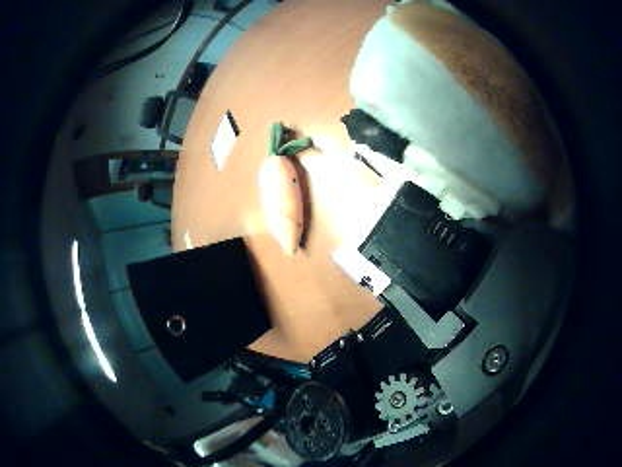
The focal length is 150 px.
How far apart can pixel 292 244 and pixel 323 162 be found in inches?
5.35

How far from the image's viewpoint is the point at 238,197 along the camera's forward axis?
359 mm

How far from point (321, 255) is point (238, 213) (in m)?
0.262

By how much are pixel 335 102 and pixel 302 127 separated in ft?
0.234

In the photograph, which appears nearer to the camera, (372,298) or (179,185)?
(372,298)

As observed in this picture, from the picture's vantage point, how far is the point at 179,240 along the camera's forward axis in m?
1.069

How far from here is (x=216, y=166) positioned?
1.383ft

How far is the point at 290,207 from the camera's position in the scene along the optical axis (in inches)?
8.26

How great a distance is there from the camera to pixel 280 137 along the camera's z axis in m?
0.211

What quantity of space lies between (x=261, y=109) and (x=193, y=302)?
0.452 meters

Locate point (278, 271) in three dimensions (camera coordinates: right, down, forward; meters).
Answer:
(-0.064, 0.091, 0.307)

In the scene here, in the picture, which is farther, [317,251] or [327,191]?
[317,251]

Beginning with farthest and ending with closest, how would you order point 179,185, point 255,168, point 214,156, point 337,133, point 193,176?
point 179,185 → point 193,176 → point 214,156 → point 255,168 → point 337,133

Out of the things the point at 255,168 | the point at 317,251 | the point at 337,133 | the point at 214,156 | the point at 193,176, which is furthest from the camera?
the point at 193,176

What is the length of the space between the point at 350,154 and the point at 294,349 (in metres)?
0.470

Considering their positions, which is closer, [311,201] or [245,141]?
[311,201]

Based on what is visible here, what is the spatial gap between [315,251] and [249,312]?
0.250 meters

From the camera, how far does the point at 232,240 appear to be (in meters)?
0.343

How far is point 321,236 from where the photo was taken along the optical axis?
23.5cm

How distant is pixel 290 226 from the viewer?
21.5 centimetres

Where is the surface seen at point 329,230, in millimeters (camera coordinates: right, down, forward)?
(33, 1, 225)

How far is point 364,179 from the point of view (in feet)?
0.605

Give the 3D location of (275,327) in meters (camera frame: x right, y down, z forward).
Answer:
(-0.094, 0.278, 0.360)
